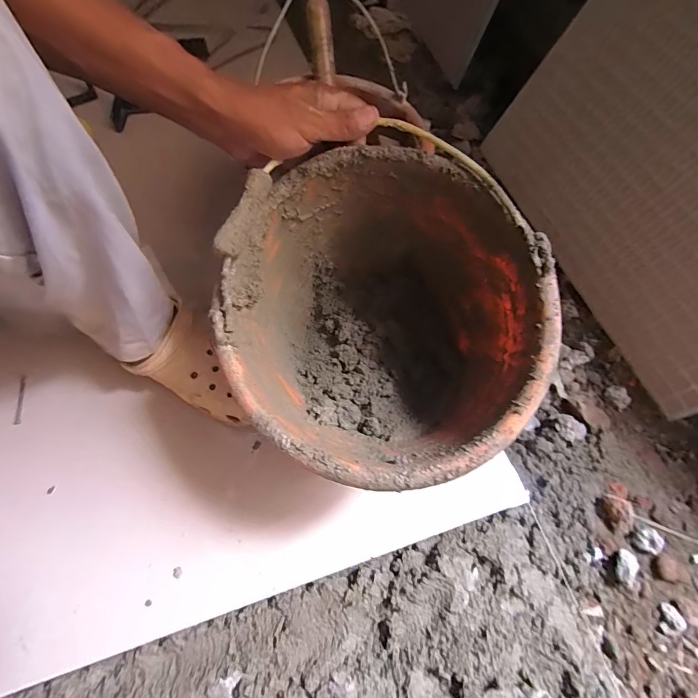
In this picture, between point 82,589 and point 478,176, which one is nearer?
point 478,176

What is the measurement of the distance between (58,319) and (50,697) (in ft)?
1.245

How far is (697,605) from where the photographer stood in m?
0.436

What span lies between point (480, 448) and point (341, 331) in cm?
22.0

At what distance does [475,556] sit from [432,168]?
39.5 centimetres

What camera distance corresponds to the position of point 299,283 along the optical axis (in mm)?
432

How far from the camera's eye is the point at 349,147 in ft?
1.093

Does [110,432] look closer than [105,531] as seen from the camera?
No

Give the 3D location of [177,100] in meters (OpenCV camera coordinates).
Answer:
(-0.138, -0.200, 0.297)

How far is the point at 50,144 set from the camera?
212 mm

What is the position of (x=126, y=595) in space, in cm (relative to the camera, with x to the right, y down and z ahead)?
(-21.9, 24.0, 38.3)

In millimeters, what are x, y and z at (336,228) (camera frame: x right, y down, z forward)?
(-14, -132, 410)

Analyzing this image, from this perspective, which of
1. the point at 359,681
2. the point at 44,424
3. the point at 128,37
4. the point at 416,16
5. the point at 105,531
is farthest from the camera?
the point at 416,16

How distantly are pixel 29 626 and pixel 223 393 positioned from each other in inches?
10.78

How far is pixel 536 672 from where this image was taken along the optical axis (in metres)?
0.380

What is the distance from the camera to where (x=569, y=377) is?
551 mm

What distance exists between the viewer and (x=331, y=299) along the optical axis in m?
0.481

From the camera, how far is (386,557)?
0.434 meters

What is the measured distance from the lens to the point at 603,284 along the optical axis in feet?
2.082

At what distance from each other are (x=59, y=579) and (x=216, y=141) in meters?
0.451

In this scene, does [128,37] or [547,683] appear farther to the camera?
[547,683]

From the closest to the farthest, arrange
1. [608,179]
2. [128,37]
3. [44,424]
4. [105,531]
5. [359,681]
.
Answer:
[128,37] → [359,681] → [105,531] → [44,424] → [608,179]

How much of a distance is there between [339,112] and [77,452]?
1.539 feet
